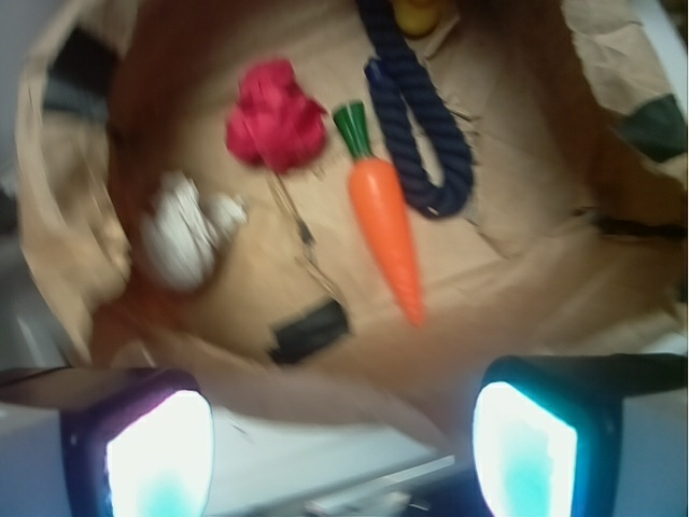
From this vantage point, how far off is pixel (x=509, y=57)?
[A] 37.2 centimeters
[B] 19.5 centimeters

B

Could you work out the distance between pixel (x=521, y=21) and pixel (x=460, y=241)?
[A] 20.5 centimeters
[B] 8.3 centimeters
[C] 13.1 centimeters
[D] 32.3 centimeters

C

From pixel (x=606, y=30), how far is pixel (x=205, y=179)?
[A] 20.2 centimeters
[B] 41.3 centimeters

A

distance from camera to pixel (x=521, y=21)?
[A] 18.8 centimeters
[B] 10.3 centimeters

A

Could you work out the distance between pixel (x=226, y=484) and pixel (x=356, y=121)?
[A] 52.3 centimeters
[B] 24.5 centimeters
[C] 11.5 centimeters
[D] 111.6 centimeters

B

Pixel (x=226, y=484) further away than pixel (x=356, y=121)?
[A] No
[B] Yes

B

